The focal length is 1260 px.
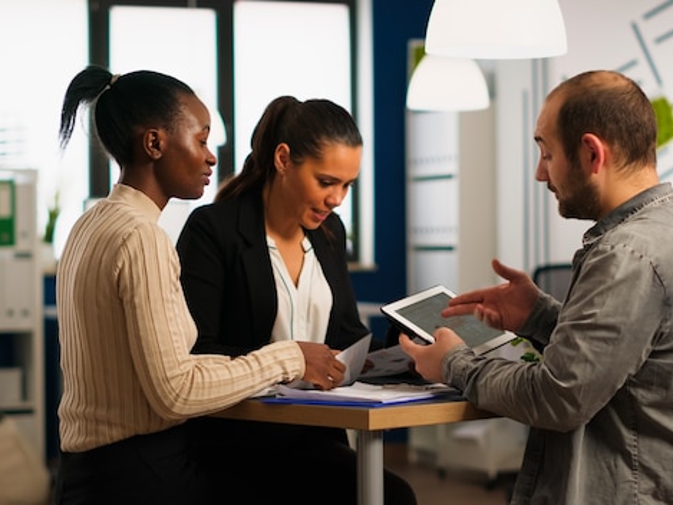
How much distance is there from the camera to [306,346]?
89.5 inches

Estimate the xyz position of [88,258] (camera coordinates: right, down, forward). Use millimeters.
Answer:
(-417, 11, 2133)

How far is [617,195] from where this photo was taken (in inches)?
81.4

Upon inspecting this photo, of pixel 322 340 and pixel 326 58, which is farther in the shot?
pixel 326 58

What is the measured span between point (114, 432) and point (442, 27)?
126cm

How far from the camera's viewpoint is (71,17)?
6.94 m

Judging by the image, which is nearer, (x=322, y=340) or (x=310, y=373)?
(x=310, y=373)

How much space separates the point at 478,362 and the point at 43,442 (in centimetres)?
468

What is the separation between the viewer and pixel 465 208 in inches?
254

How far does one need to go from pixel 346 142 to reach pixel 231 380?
80 centimetres

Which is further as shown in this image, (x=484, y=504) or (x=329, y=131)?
(x=484, y=504)

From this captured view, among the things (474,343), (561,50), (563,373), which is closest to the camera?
(563,373)

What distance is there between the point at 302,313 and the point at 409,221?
4365 millimetres

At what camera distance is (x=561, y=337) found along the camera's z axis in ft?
6.39

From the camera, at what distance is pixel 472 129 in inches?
254

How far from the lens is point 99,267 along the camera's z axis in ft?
6.94

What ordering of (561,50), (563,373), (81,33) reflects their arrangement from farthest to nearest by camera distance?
1. (81,33)
2. (561,50)
3. (563,373)

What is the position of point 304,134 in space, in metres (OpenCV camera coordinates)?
(-0.07, -0.26, 2.75)

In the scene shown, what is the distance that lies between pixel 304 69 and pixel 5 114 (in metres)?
1.70

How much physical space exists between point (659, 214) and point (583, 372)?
0.98ft

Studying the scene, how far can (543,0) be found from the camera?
9.33 feet

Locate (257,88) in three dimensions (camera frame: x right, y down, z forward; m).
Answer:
(-0.45, -0.94, 7.21)

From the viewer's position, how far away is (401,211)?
7277 millimetres
